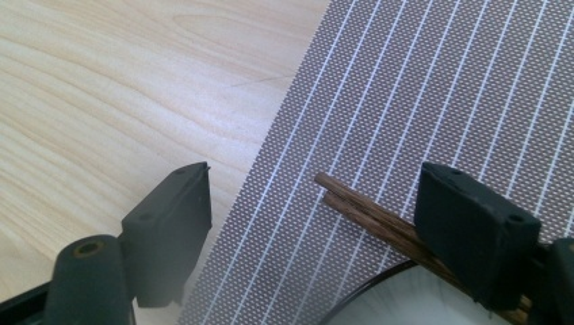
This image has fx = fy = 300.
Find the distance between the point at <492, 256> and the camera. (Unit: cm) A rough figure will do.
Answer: Approximately 7 centimeters
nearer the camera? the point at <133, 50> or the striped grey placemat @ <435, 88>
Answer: The striped grey placemat @ <435, 88>
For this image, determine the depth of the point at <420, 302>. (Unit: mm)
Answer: Approximately 115 millimeters
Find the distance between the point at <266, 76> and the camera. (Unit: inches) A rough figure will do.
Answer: Approximately 6 inches
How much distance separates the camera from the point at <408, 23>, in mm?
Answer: Approximately 154 millimeters
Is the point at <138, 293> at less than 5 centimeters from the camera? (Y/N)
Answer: N
